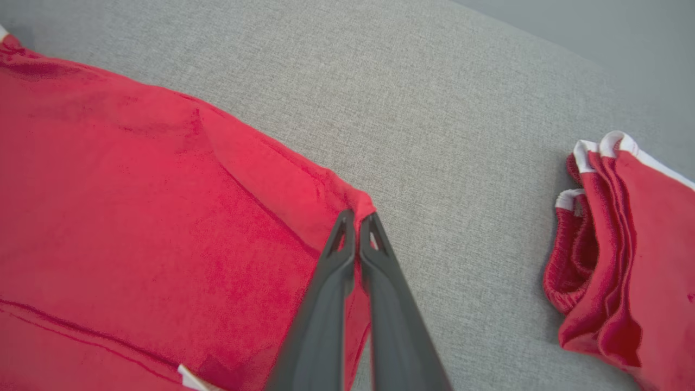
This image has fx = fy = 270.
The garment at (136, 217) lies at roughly 15.9 cm from the camera.
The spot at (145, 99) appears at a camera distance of 16.9 cm.
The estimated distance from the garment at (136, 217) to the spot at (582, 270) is 28.8 cm.
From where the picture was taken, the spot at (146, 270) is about 15.3 cm away.
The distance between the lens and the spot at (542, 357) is 17.5 cm.
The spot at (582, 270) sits 17.5 cm from the camera.
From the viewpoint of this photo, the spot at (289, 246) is 16.8 cm away.
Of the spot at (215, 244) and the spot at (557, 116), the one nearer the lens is the spot at (215, 244).
